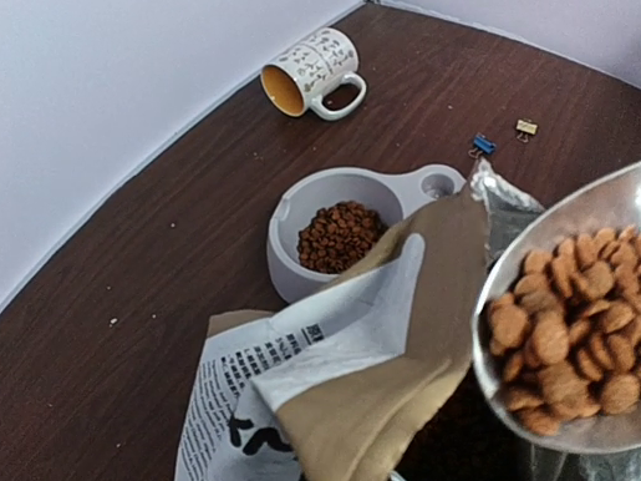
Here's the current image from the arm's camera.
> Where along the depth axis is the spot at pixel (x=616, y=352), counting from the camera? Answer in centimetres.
7 cm
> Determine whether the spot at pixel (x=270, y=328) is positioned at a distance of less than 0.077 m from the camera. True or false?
false
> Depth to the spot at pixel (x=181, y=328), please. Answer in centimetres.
42 cm
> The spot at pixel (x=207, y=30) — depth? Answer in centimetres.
58 cm
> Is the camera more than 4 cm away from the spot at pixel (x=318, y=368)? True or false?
true
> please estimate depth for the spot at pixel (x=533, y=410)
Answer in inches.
3 in
